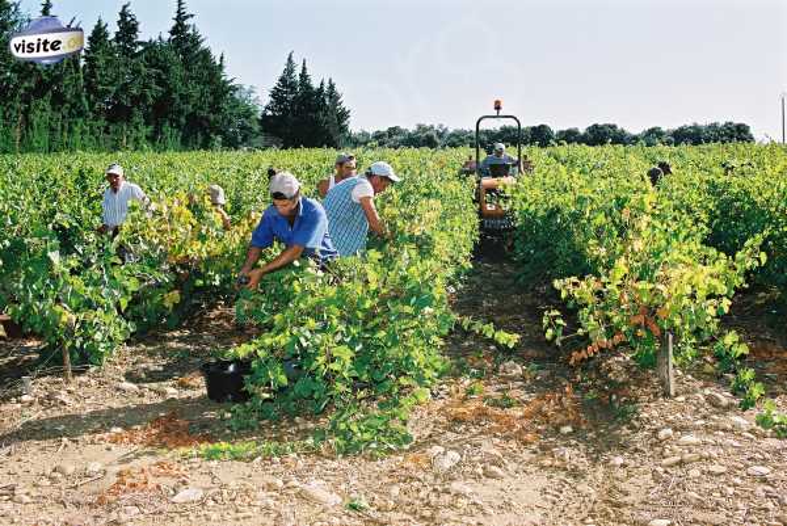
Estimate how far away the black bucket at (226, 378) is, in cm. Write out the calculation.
Opposite edges: (202, 371), (249, 371)
Physical span: about 31.5 cm
Apparent span = 249 - 202 = 47 px
Focal length: about 820 px
Depth = focal length * physical span / apparent span = 820 * 31.5 / 47 = 549.6 cm
